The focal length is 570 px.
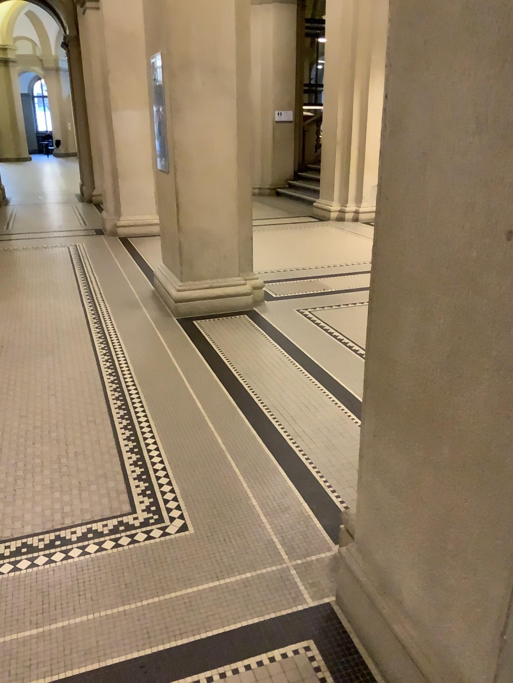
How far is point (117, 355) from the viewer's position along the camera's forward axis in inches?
159

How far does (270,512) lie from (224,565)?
35 cm

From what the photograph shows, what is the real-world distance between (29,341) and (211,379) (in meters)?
1.54

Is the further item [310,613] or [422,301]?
[310,613]

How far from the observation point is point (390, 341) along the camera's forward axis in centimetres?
150

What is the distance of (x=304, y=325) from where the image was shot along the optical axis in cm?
453

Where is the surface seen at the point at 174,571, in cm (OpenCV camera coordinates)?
(-30, 88, 210)

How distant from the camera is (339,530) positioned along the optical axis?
7.12 ft

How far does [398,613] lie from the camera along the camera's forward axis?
1.60 meters

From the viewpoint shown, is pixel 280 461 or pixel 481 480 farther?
pixel 280 461

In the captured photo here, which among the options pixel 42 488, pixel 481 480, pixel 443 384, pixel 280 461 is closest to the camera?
pixel 481 480

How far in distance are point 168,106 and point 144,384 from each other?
89.3 inches

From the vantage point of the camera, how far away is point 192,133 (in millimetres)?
4543

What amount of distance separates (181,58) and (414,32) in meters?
3.54

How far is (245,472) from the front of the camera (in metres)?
2.69

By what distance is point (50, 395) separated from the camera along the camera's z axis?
11.3 ft

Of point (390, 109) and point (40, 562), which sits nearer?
point (390, 109)

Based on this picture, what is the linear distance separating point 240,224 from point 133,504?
121 inches

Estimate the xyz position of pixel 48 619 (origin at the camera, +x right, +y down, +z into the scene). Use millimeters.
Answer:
(-693, 954, 1894)

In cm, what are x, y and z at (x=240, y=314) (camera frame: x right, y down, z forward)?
(-13, -16, 480)

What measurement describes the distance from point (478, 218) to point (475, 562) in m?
0.75

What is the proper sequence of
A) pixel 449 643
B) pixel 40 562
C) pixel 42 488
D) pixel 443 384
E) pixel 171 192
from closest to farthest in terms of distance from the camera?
pixel 443 384, pixel 449 643, pixel 40 562, pixel 42 488, pixel 171 192

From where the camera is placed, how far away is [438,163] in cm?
121
